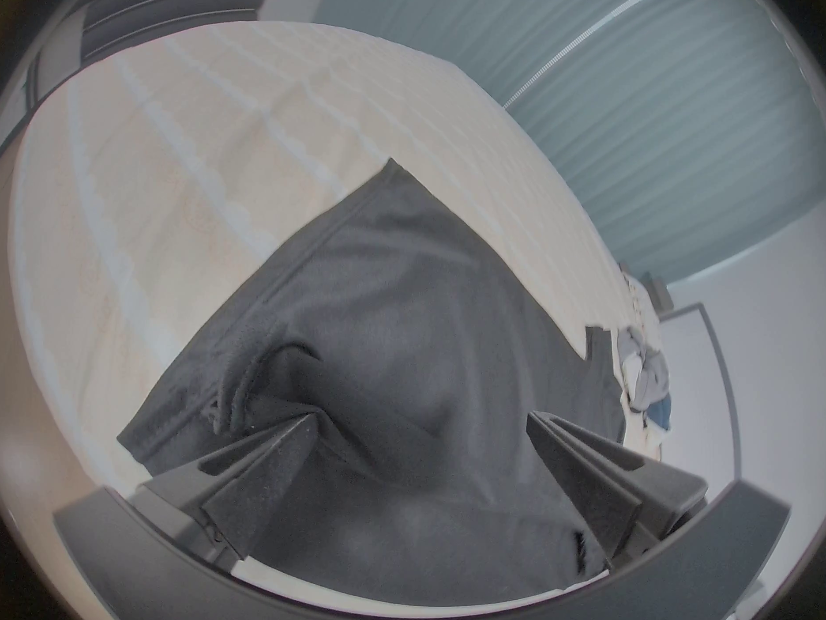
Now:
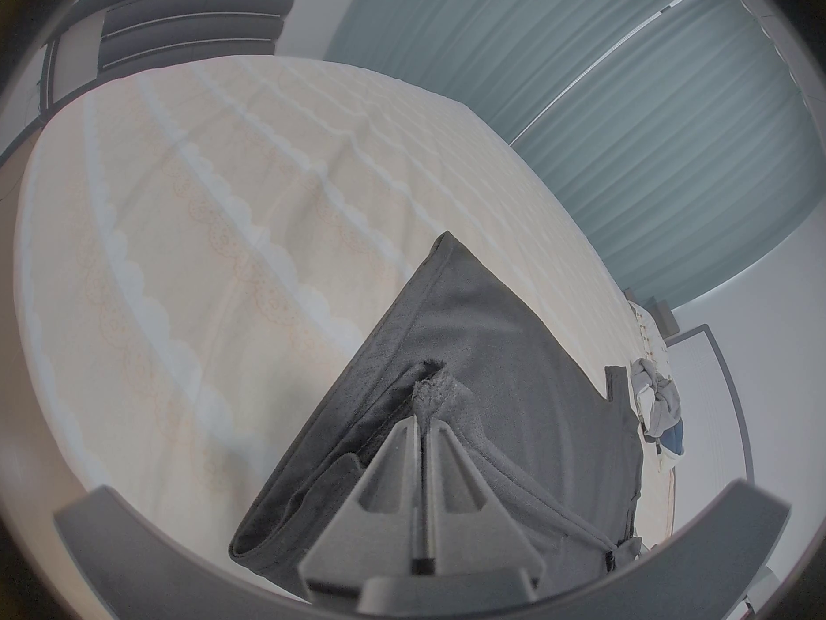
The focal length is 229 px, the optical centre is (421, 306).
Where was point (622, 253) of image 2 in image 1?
[618, 223]
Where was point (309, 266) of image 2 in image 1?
[238, 185]
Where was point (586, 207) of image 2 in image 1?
[582, 173]
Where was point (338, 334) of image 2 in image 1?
[253, 241]
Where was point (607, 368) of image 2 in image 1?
[588, 328]
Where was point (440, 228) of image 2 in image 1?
[386, 158]
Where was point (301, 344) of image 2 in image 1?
[217, 248]
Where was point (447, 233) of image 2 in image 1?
[390, 160]
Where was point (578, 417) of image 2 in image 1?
[543, 364]
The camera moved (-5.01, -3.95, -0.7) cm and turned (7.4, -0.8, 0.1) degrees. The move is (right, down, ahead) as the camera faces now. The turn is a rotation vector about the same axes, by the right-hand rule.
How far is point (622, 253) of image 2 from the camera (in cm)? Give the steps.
In image 1: (618, 223)
Lens distortion: too large to triangulate
Estimated depth ~ 124.5 cm
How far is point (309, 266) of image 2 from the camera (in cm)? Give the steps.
In image 1: (238, 185)
Lens distortion: too large to triangulate
Estimated depth ~ 13.4 cm
